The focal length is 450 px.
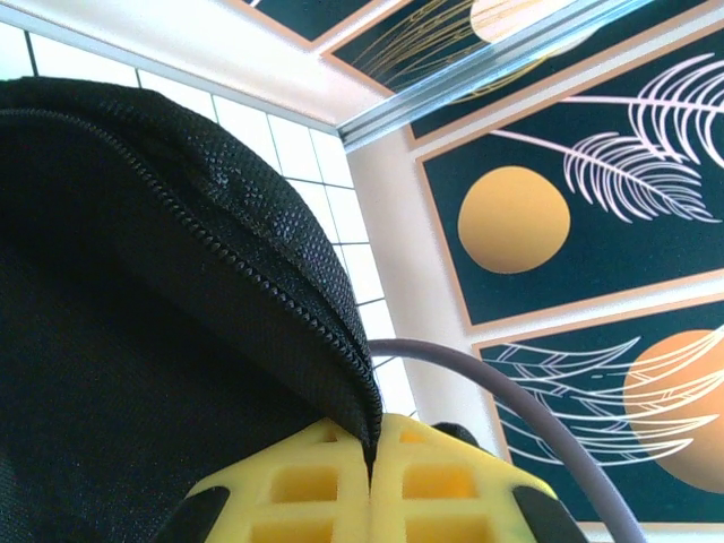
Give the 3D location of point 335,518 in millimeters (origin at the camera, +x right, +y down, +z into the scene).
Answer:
(-3, 32, 58)

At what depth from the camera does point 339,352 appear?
73 millimetres

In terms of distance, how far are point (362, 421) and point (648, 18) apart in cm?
78.1

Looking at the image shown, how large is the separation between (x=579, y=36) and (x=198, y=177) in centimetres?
76.8

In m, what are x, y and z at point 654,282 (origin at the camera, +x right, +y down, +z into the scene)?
(0.431, 0.012, 0.649)

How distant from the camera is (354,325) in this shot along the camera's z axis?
0.077 m

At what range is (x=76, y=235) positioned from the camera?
93 mm

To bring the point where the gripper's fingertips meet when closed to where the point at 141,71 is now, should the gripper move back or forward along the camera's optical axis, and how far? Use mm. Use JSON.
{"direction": "forward", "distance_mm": 376}

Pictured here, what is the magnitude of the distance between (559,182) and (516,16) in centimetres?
25.3

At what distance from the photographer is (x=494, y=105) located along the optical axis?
74.1 cm

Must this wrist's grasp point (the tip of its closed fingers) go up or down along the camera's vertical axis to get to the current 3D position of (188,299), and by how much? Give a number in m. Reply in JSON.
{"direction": "up", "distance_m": 0.029}

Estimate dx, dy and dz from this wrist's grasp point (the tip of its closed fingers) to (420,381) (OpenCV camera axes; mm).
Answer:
(106, 158, 704)

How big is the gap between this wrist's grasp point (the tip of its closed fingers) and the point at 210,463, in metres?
0.042

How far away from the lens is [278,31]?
52.4 cm

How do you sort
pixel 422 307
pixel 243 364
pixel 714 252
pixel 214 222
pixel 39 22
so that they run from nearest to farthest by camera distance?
pixel 214 222 < pixel 243 364 < pixel 39 22 < pixel 714 252 < pixel 422 307

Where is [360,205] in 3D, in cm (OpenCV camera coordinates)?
(0.1, -13.1, 85.7)

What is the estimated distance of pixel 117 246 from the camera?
0.089 metres

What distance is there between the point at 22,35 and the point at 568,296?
0.742 metres

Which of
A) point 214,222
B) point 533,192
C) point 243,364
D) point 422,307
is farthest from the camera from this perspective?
point 422,307

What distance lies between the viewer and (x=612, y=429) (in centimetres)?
69.0

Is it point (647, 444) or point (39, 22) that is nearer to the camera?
point (39, 22)

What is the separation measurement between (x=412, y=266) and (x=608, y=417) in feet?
1.314

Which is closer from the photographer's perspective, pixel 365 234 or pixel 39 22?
pixel 39 22

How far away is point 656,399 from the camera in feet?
2.155

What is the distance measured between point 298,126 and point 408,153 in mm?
225

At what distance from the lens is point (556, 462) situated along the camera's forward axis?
2.405ft

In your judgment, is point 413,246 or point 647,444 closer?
point 647,444
